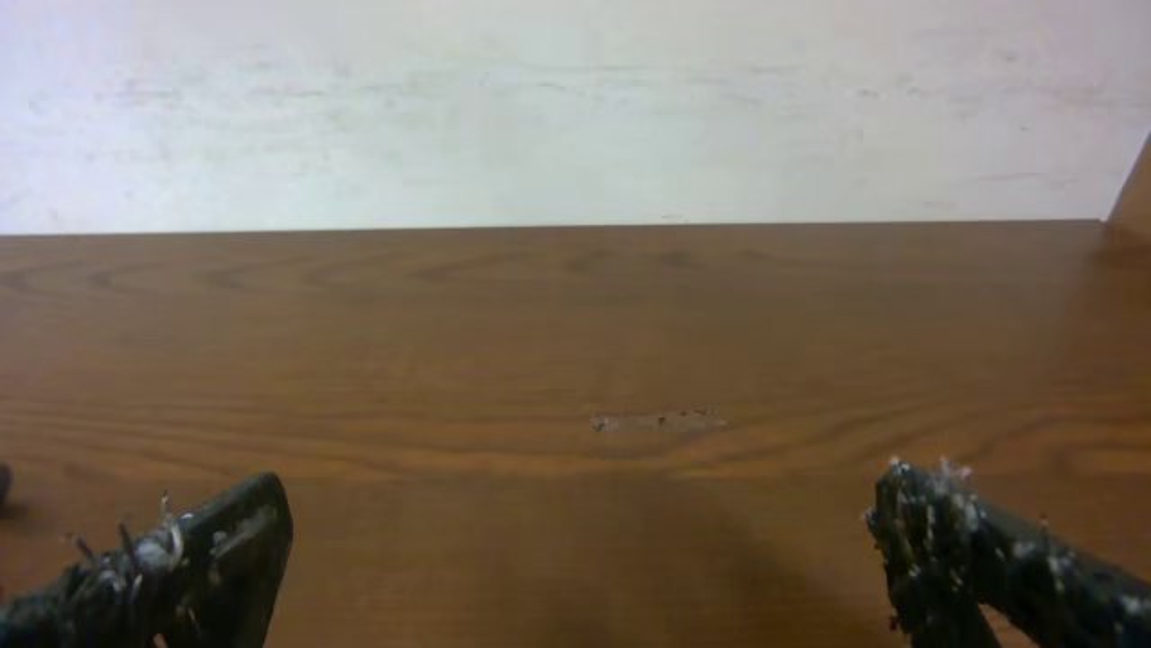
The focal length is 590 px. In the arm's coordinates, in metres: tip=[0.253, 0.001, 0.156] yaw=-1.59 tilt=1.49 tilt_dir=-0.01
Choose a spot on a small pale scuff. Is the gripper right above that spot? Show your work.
Small pale scuff: pixel (657, 423)
Going straight down, the gripper lands: below the image
Offset right in the image ≈ 0.045 m
Offset up in the image ≈ 0.212 m
Image right, in the arm's axes = (cos(yaw), sin(yaw)) = (cos(-1.59), sin(-1.59)) = (-0.019, -1.000)
Image up, in the arm's axes = (-sin(yaw), cos(yaw)) = (1.000, -0.019)
Move = offset right × image right + offset up × image up = 0.045 × (-0.019, -1.000) + 0.212 × (1.000, -0.019) = (0.211, -0.049) m
Goal = tip + move = (0.253, 0.001) + (0.211, -0.049) = (0.464, -0.048) m
Distance to move = √(0.211² + (-0.049)²) = 0.217 m
Lined up (within 0.02 m)? 0.217 ≥ 0.02, so no
